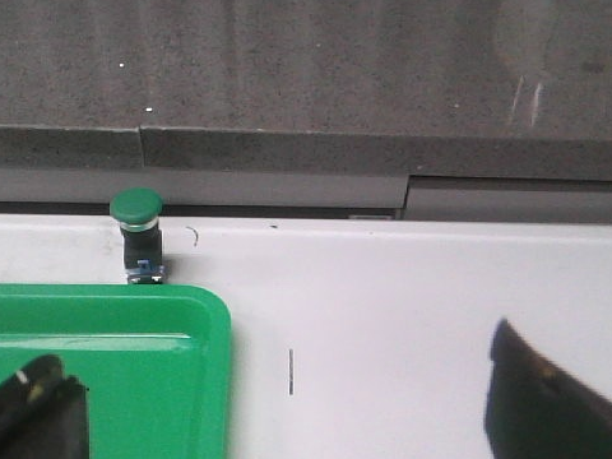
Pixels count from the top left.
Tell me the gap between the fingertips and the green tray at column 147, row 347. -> 35.0 centimetres
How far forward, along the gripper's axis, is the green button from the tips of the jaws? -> 33.4 centimetres
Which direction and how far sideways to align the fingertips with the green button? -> left by 10.1 centimetres
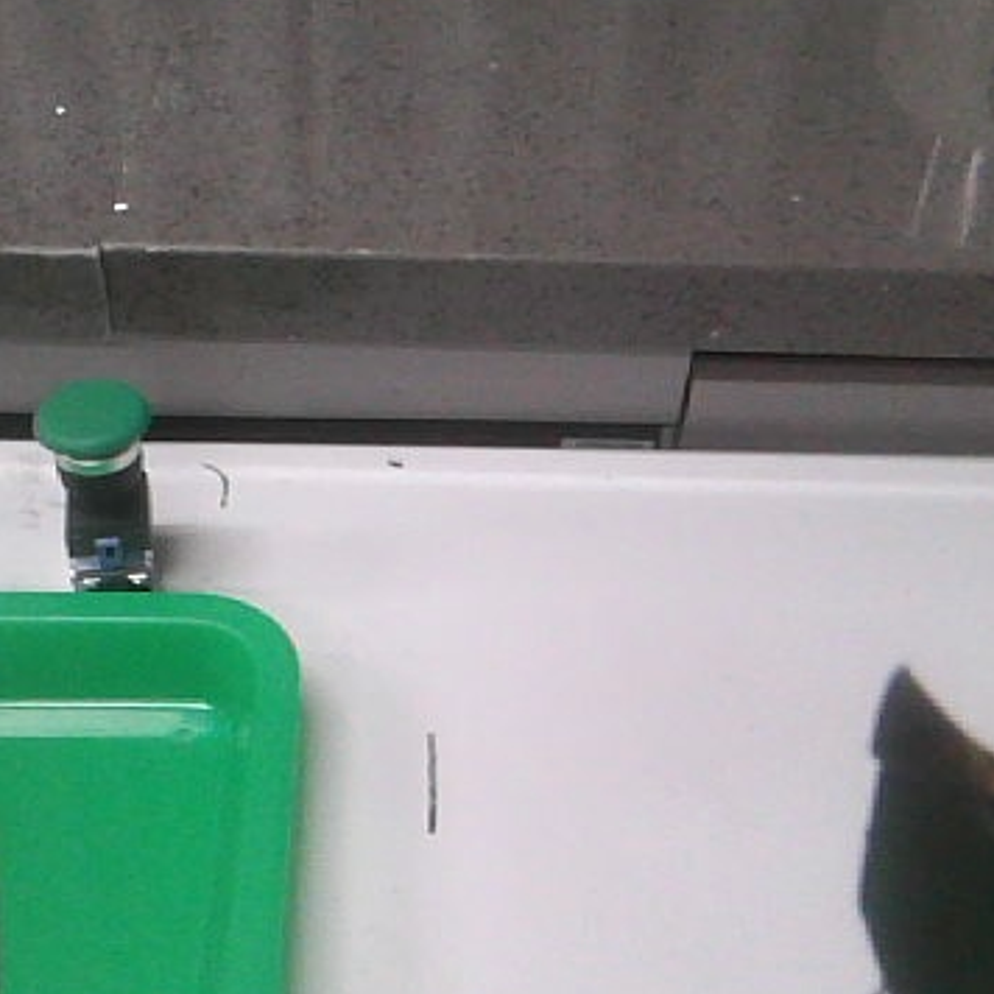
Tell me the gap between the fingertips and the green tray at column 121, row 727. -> 35.0 centimetres
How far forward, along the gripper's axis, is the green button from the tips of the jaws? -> 33.2 centimetres
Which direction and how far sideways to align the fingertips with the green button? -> left by 10.4 centimetres
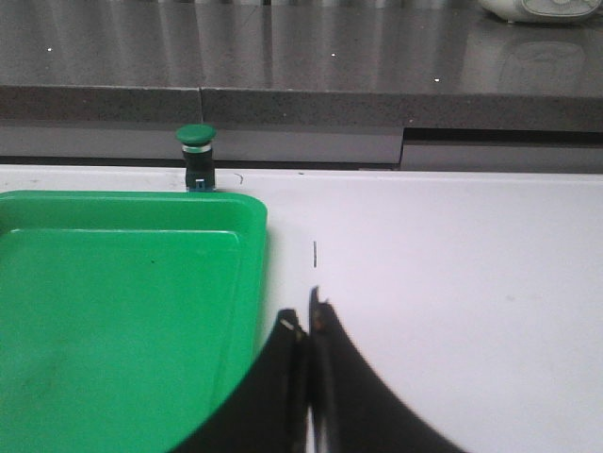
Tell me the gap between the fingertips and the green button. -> 35.6 centimetres
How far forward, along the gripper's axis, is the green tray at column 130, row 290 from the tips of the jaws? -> 21.7 centimetres
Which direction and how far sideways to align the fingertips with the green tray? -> left by 13.4 centimetres
